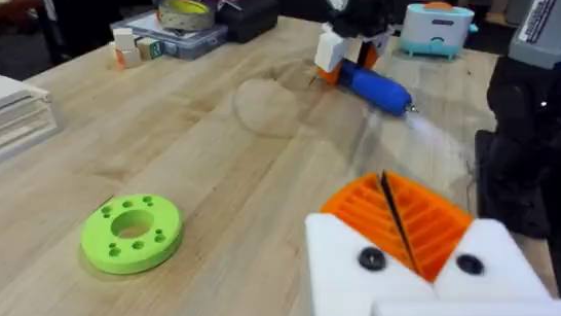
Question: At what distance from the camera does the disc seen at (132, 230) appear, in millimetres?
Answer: I'd say 367 mm.

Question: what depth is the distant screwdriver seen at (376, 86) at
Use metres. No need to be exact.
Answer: Looks like 0.58 m.

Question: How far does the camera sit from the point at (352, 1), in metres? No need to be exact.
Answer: Depth: 0.56 m.

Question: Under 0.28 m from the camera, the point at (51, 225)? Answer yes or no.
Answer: No.

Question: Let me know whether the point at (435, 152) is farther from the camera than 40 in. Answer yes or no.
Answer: No.

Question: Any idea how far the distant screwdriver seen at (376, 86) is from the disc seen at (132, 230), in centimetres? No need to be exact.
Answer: ~41 cm

